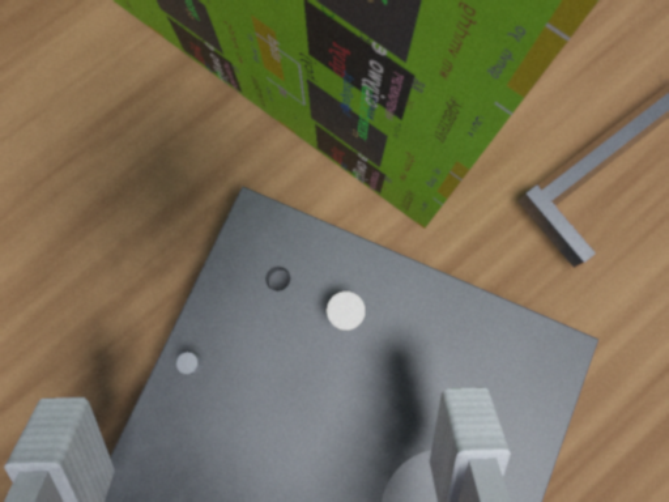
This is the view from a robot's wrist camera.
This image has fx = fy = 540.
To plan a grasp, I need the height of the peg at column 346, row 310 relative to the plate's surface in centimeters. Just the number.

1

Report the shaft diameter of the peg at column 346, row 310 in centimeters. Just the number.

1

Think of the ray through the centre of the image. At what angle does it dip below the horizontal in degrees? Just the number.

80

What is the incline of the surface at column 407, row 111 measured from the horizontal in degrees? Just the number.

90

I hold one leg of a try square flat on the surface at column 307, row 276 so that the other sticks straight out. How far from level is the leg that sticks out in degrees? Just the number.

90

